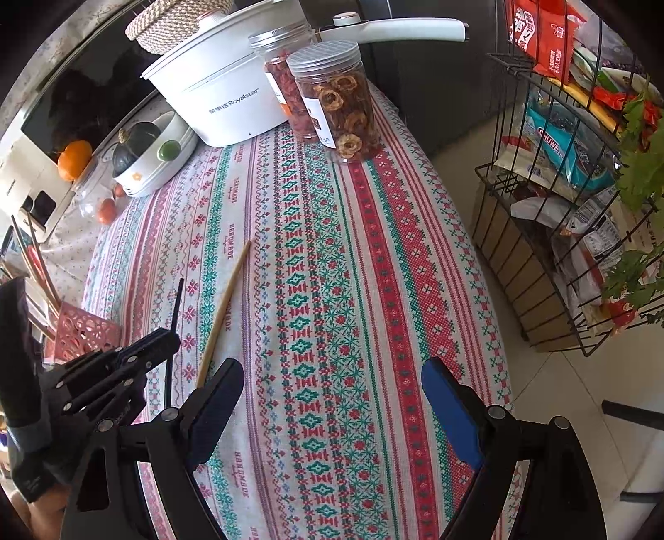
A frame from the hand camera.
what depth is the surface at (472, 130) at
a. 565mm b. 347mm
a
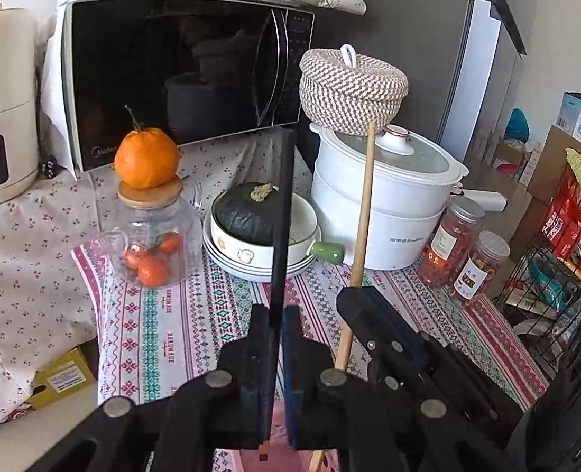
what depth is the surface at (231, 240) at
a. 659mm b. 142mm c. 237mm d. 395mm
d
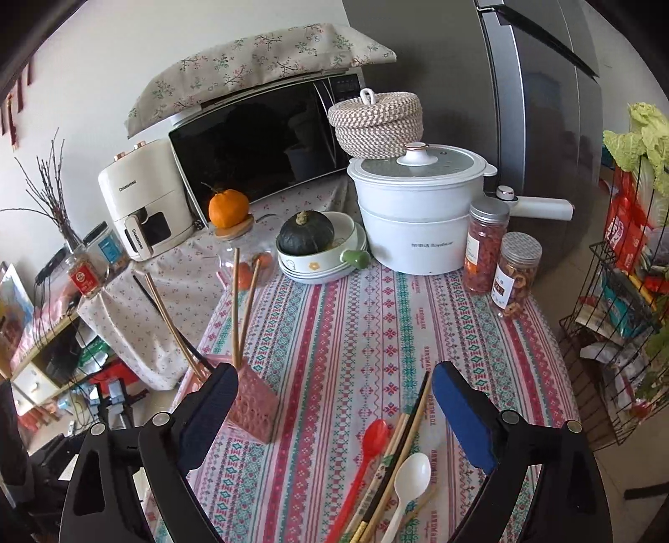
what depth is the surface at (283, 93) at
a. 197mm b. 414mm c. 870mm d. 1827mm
b
